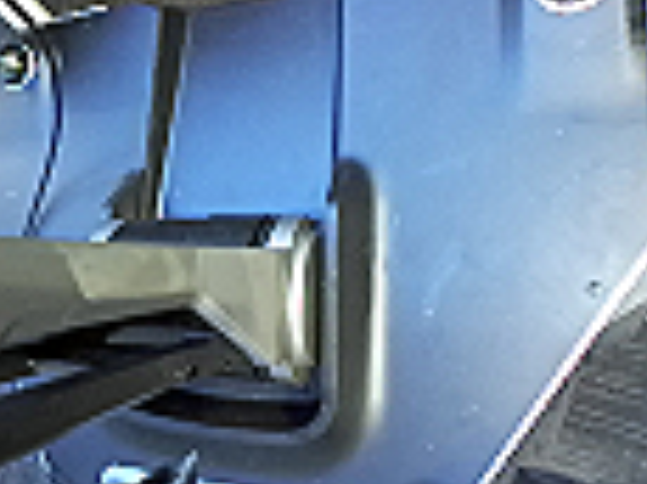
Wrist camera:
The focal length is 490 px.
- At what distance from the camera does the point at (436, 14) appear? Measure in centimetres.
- Somewhere near 43 centimetres.
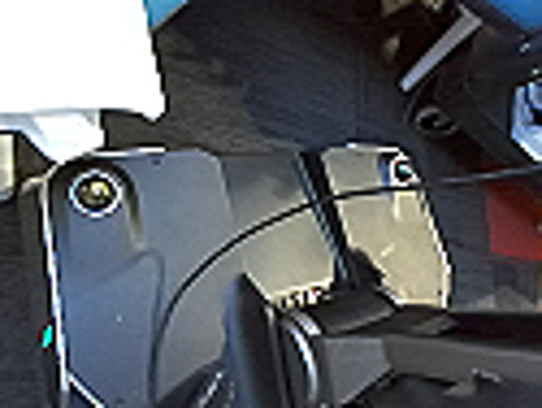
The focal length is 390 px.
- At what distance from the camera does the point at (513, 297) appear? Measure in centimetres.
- Somewhere near 142 centimetres.
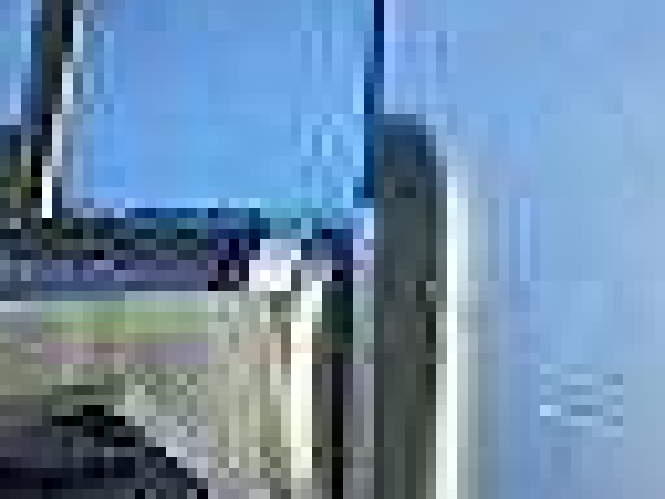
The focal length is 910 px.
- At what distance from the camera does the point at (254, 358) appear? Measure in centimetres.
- Somewhere near 33 centimetres.
